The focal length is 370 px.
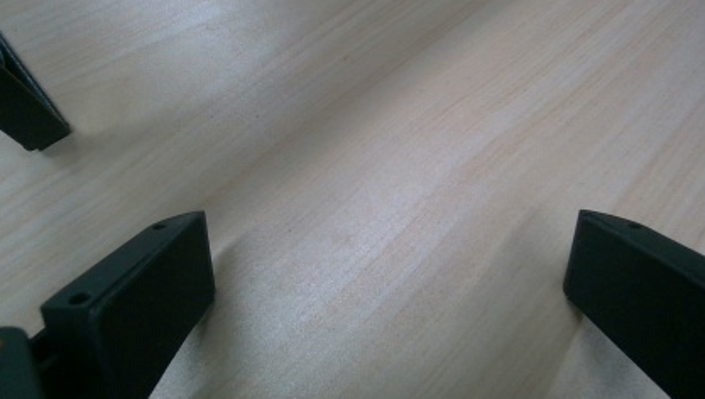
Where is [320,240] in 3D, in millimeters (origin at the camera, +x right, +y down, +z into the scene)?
(-12, 15, 137)

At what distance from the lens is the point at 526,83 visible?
173 mm

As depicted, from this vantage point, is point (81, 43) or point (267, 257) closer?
point (267, 257)

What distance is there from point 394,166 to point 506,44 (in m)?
0.094

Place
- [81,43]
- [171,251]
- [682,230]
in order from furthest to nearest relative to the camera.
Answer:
[81,43] → [682,230] → [171,251]

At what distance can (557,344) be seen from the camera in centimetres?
12.3

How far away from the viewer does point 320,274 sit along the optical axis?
0.431ft

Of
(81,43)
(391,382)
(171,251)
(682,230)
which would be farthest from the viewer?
(81,43)

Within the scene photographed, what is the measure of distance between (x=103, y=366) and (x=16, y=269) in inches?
4.07

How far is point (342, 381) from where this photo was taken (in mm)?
117

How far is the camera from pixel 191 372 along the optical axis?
9.3 cm

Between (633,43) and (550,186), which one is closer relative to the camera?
(550,186)

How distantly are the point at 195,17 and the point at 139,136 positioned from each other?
75 mm

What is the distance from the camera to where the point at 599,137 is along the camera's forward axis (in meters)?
0.160

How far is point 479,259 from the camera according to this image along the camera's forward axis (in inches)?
5.32

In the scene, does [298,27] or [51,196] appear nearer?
[51,196]

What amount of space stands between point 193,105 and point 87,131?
0.148 ft

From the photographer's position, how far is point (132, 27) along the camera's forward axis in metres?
0.183

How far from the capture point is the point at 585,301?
0.092 meters

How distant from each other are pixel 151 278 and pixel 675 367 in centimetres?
10.4

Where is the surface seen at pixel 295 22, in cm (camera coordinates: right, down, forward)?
(-3.0, -9.1, 18.8)

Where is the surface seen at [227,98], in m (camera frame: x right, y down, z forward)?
(-0.056, -0.045, 0.165)

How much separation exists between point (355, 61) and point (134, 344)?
15.0 centimetres
